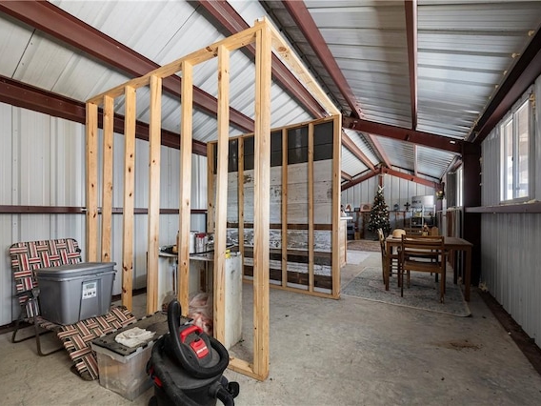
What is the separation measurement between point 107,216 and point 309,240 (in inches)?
102

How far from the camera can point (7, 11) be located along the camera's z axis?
1.79m

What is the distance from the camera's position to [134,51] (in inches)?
99.2

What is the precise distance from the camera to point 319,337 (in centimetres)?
242

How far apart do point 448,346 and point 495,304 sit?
60.5 inches

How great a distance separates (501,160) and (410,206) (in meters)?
9.41

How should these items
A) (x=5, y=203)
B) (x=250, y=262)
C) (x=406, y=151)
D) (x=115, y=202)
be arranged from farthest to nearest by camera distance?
(x=406, y=151)
(x=250, y=262)
(x=115, y=202)
(x=5, y=203)

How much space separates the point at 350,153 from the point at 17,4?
8609 millimetres

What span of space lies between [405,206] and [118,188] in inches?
473

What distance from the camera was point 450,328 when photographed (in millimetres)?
2618

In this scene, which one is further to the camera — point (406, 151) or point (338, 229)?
point (406, 151)

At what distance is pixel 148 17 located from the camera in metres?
2.26

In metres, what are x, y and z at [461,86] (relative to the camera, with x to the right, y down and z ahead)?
(2.09, -1.28, 2.85)

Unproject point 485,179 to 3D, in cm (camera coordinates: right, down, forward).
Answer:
(314, -34, 382)

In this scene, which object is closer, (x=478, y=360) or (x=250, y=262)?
(x=478, y=360)

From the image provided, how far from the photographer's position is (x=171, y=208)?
165 inches

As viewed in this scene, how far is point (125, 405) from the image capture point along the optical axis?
154 cm

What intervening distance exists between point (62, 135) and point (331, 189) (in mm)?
3425

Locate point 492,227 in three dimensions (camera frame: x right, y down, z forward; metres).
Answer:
(2.95, 0.32, 3.47)

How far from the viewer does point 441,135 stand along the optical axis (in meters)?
4.60

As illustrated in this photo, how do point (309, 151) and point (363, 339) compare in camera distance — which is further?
point (309, 151)

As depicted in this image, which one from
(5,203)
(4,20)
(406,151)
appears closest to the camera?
(4,20)

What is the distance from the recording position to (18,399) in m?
1.57
